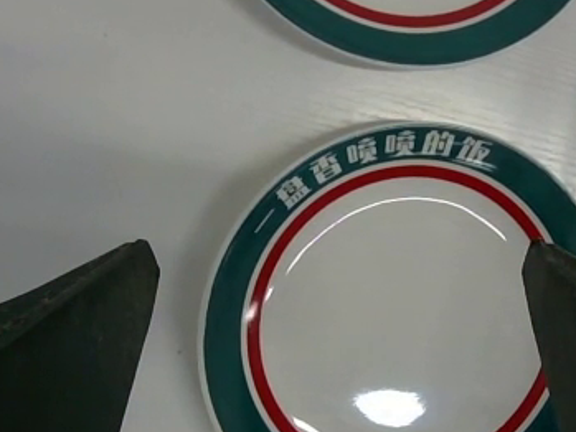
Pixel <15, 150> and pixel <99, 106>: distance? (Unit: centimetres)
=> 4.0 cm
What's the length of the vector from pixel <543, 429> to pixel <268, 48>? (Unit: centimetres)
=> 23.0 cm
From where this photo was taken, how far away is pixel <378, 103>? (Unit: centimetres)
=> 30.1 cm
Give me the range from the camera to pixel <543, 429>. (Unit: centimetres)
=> 31.6 cm
